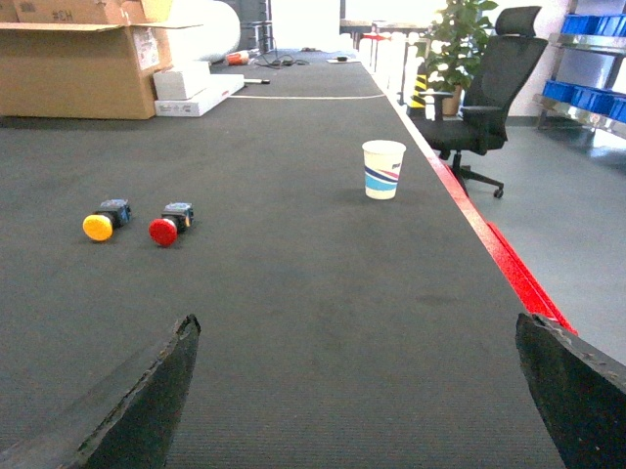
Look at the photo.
does point (335, 139) sit further than 18 in away from the lens
=> Yes
Which one's nearer, point (362, 115) or point (471, 214)?
=> Point (471, 214)
How far would I have to move to get from point (43, 226) to point (336, 204) in a straight line? A rough figure will do.
=> Approximately 18 in
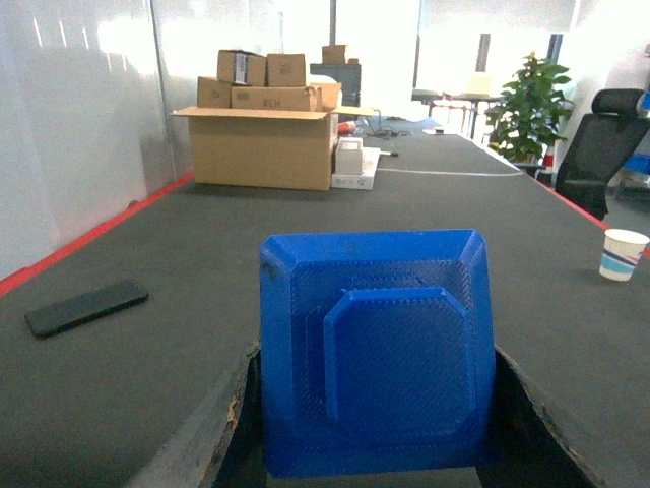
does point (105, 275) sit further than 45 in away from the lens
=> No
Which one's nearer, point (449, 424) or point (20, 93)?
=> Point (449, 424)
How far would I have to move to get from point (566, 339) to point (167, 294) in a straight line? A rough figure will do.
=> Approximately 26 in
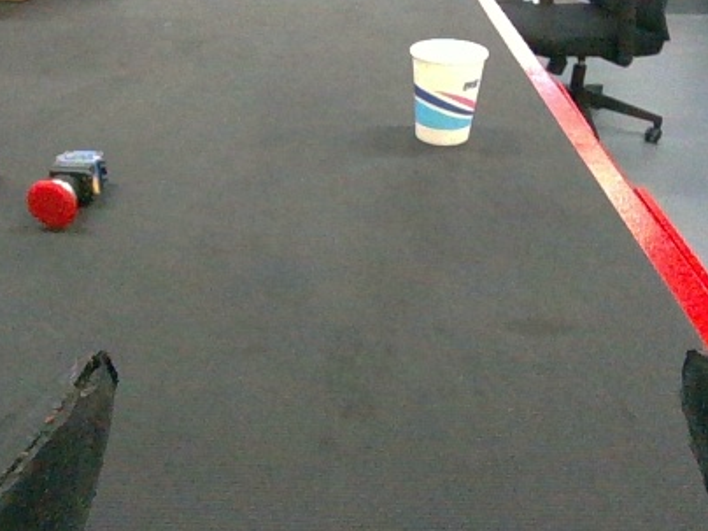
does point (191, 16) sit further than 98 in away from the lens
=> No
Which one's nearer, point (437, 156) or point (197, 9)?
=> Point (437, 156)
How far would I have to move to get from point (191, 16) to point (155, 97) in a straight line? A rough figure will do.
=> Approximately 13 in
